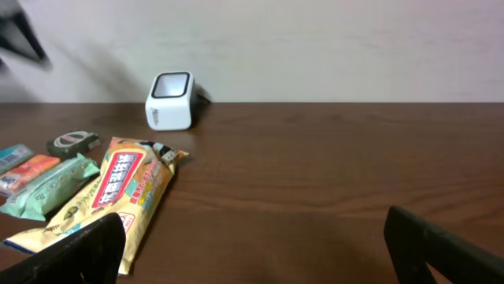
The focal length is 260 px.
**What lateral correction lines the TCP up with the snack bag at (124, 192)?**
left by 149 millimeters

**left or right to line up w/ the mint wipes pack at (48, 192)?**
left

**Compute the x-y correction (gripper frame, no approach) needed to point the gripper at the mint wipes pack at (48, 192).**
left by 259 millimeters; down by 123 millimeters

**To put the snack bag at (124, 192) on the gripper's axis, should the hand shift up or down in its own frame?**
down

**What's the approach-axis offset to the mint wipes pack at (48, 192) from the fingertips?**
194 millimeters

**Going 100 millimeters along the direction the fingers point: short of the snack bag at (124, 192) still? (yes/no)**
yes

